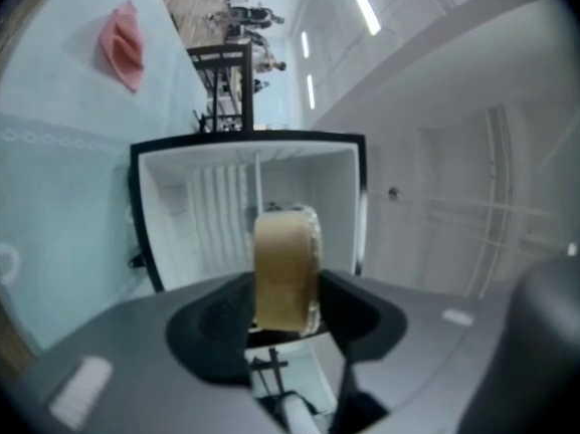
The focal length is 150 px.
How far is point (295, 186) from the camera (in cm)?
46.1
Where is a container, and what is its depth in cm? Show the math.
Position in the image: (284, 267)
Edge pixels: (254, 271), (319, 271)
Apparent size = 319 - 254 = 65 px
Real size ~ 4.4 cm
Depth = focal length * real size / apparent size = 150 * 4.4 / 65 = 10.2 cm
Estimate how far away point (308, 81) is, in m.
3.535
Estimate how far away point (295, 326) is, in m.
0.094
